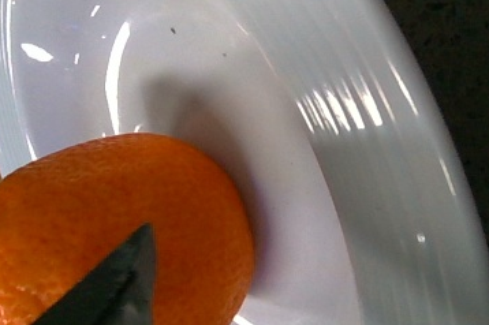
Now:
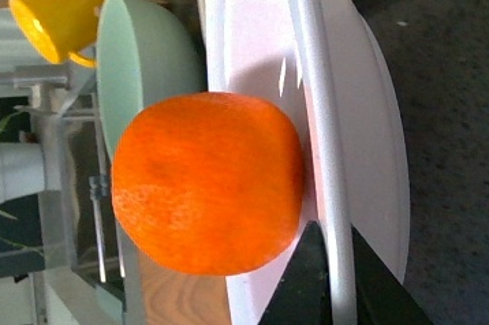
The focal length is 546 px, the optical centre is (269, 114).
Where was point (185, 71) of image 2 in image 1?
out of view
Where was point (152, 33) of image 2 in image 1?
out of view
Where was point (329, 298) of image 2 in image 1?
on the gripper
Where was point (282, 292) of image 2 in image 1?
on the gripper
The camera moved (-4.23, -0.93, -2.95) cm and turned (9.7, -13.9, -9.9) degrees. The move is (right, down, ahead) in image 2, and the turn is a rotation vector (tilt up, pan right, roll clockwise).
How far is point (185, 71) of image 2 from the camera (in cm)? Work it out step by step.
Match in image 1: out of view, so can't triangulate
Depth ≈ 35.8 cm
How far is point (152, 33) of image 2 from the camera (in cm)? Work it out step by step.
Match in image 1: out of view, so can't triangulate
Depth ≈ 35.0 cm
